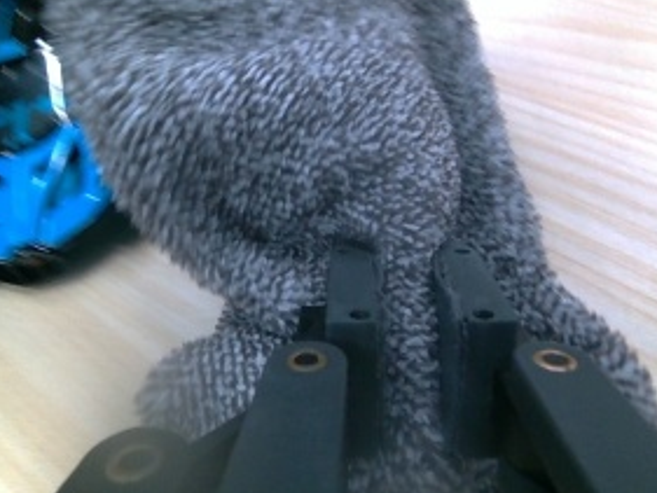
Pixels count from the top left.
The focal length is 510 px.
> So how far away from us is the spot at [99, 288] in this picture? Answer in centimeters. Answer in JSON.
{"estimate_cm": 15.0}
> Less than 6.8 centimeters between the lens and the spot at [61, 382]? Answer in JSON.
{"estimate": false}
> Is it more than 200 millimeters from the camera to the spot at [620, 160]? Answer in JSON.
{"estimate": false}
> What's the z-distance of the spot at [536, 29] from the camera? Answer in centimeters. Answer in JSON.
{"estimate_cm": 18.0}
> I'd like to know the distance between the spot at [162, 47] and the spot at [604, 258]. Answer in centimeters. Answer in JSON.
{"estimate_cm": 11.7}
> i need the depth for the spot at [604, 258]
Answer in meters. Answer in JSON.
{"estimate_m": 0.131}
